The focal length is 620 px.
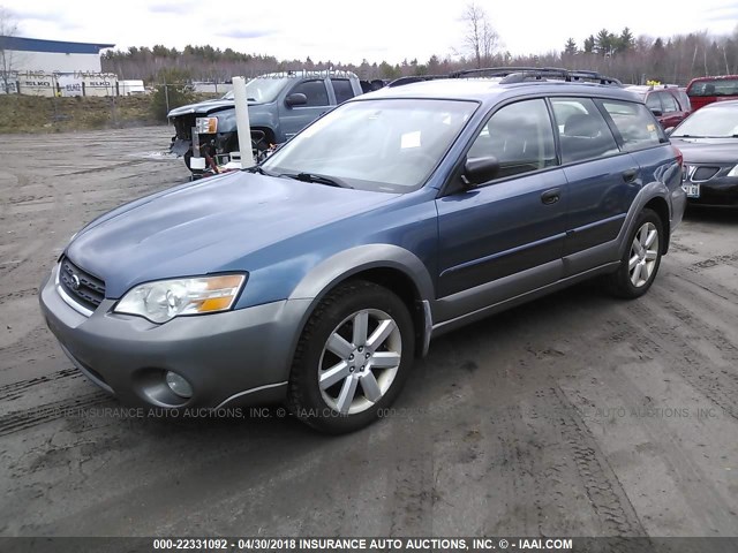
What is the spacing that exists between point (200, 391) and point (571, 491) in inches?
64.6

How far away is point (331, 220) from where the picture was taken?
3.00m

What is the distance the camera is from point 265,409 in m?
3.32

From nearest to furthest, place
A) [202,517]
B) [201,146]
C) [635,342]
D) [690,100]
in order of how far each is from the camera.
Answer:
[202,517]
[635,342]
[201,146]
[690,100]

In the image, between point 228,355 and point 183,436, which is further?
point 183,436

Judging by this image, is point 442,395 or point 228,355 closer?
point 228,355

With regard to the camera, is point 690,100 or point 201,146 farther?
point 690,100

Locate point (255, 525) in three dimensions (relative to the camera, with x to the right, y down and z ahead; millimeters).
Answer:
(-452, 994, 2461)

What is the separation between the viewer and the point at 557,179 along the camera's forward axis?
13.1 feet

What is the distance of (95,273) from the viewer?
289 centimetres

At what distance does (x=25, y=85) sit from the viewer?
153 ft

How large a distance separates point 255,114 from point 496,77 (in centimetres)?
636

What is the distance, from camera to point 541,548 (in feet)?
7.70

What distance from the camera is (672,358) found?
396 centimetres

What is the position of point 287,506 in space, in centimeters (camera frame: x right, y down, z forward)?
(-34, 96, 257)

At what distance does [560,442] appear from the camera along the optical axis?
302cm

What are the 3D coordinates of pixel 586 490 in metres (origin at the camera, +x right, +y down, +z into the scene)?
(0.94, 0.92, 2.66)

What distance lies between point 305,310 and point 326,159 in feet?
5.06

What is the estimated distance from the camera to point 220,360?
2572mm

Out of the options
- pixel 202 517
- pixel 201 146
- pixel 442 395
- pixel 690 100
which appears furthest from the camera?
pixel 690 100

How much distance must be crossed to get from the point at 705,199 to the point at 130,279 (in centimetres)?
751

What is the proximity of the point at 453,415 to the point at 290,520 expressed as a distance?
1132 mm

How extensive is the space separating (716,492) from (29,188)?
11.7m
